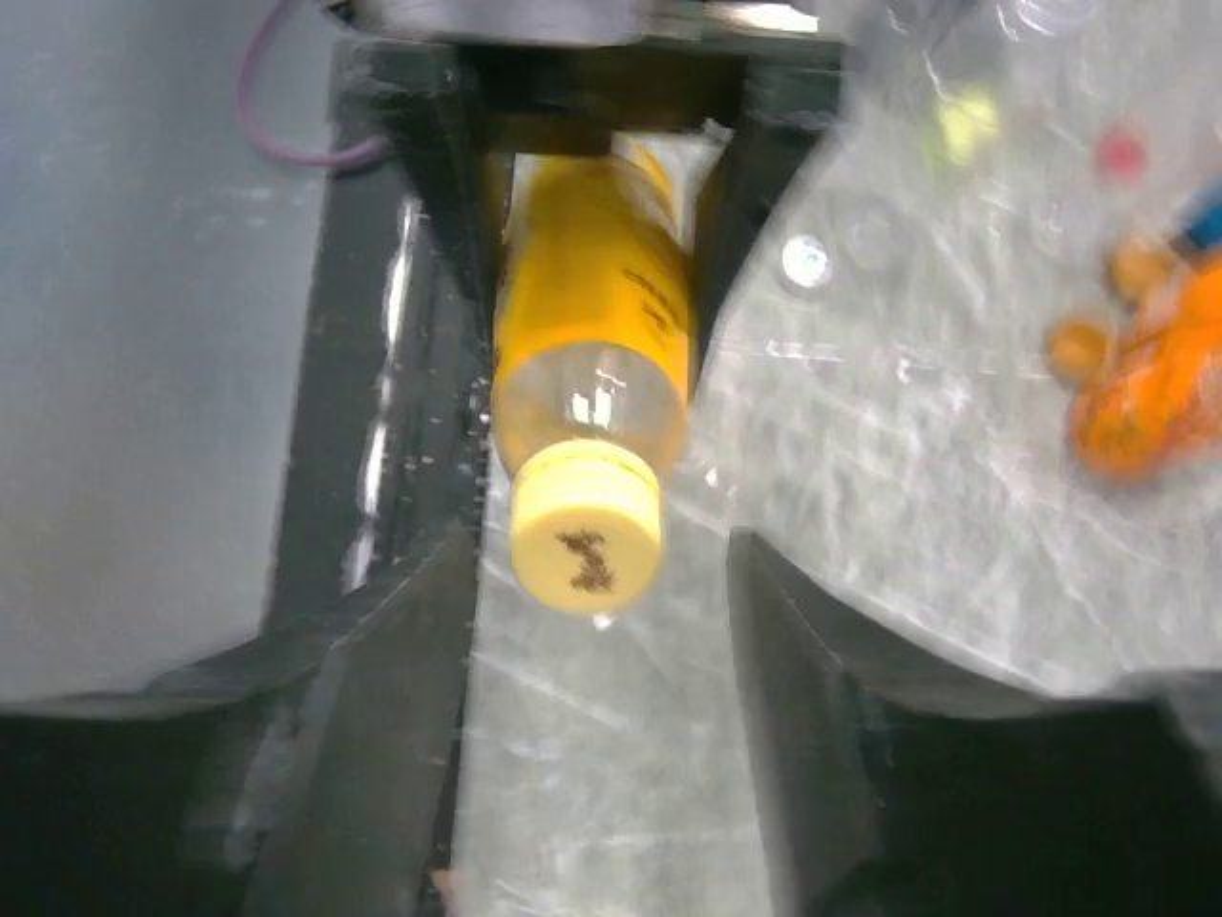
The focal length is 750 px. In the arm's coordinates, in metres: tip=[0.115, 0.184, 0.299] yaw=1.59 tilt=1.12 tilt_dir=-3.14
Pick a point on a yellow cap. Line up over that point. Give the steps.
Yellow cap: at (587, 497)
Where the gripper would land: (598, 547)
Gap right in the image ≈ -0.002 m
Gap up in the image ≈ 0.008 m
Image right, in the arm's axes = (cos(yaw), sin(yaw)) = (cos(1.59), sin(1.59)) = (-0.019, 1.000)
Image up, in the arm's axes = (-sin(yaw), cos(yaw)) = (-1.000, -0.019)
Move = gap right × image right + gap up × image up = -0.002 × (-0.019, 1.000) + 0.008 × (-1.000, -0.019) = (-0.008, -0.002) m
Goal = tip + move = (0.115, 0.184) + (-0.008, -0.002) = (0.107, 0.182) m
Distance to move = √((-0.008)² + (-0.002)²) = 0.008 m
Already lined up (within 0.02 m)? 0.008 < 0.02, so yes
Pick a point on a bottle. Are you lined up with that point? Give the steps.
Bottle: at (592, 381)
Where the gripper would land: (598, 547)
Gap right in the image ≈ -0.001 m
Gap up in the image ≈ 0.039 m
Image right, in the arm's axes = (cos(yaw), sin(yaw)) = (cos(1.59), sin(1.59)) = (-0.019, 1.000)
Image up, in the arm's axes = (-sin(yaw), cos(yaw)) = (-1.000, -0.019)
Move = gap right × image right + gap up × image up = -0.001 × (-0.019, 1.000) + 0.039 × (-1.000, -0.019) = (-0.039, -0.002) m
Goal = tip + move = (0.115, 0.184) + (-0.039, -0.002) = (0.076, 0.182) m
Distance to move = √((-0.039)² + (-0.002)²) = 0.039 m
Lined up (within 0.02 m)? 0.039 ≥ 0.02, so no
